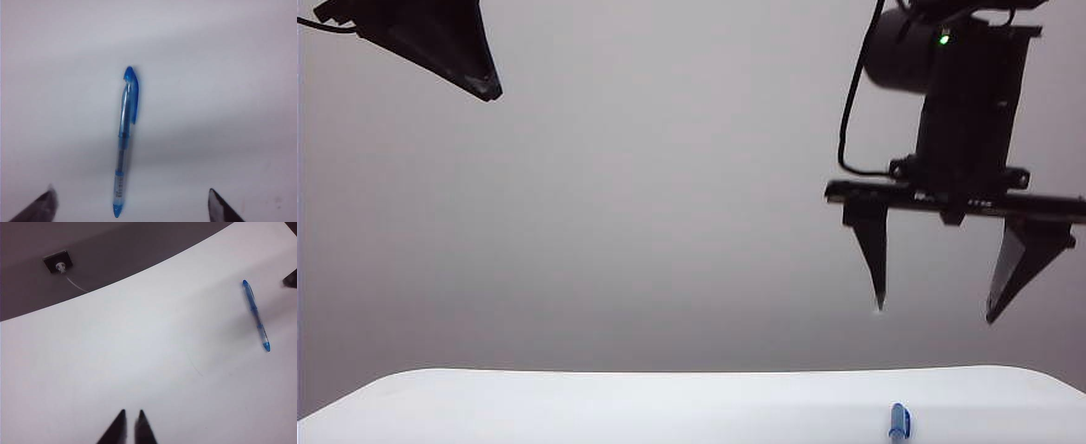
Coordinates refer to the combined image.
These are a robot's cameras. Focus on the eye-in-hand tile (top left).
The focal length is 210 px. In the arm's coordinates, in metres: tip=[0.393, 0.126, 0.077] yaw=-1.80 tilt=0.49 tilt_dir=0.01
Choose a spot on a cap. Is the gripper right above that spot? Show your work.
Cap: at (130, 95)
Spot straight below the gripper: (158, 138)
Error right in the picture ≈ -0.027 m
Error up in the picture ≈ 0.044 m
Picture right, in the arm's axes = (cos(yaw), sin(yaw)) = (cos(-1.80), sin(-1.80)) = (-0.227, -0.974)
Picture up, in the arm's axes = (-sin(yaw), cos(yaw)) = (0.974, -0.227)
Move = error right · picture right + error up · picture up = -0.027 · (-0.227, -0.974) + 0.044 · (0.974, -0.227) = (0.049, 0.016) m
New position = tip + move = (0.393, 0.126) + (0.049, 0.016) = (0.442, 0.142) m
Length of the move = √(0.049² + 0.016²) = 0.052 m
Lined up (within 0.02 m)? 0.052 ≥ 0.02, so no
